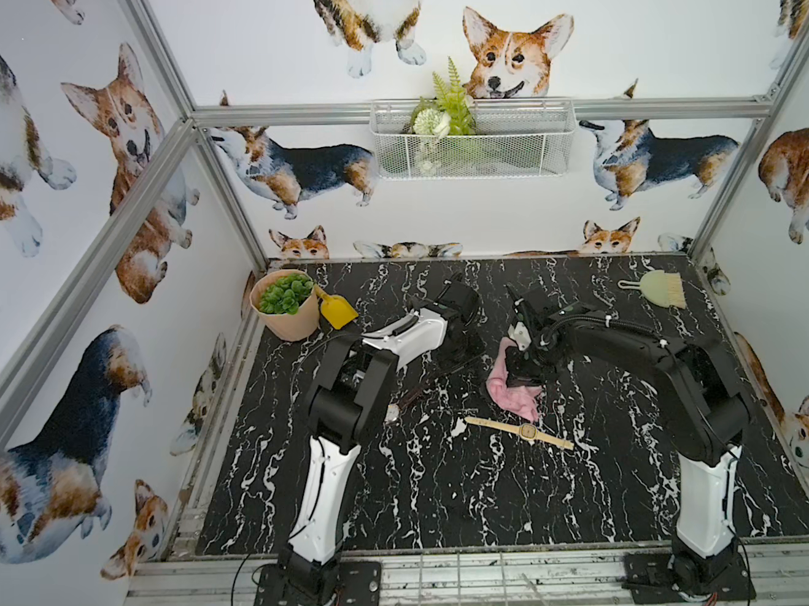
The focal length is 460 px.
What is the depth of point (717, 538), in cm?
63.1
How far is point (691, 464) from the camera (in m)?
0.551
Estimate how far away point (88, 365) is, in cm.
67.0
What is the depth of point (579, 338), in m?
0.696
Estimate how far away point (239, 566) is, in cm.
70.7
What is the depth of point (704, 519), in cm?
61.4
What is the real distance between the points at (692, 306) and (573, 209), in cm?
38.2
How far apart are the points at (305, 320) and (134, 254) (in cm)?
33.0
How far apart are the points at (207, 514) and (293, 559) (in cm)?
29.2
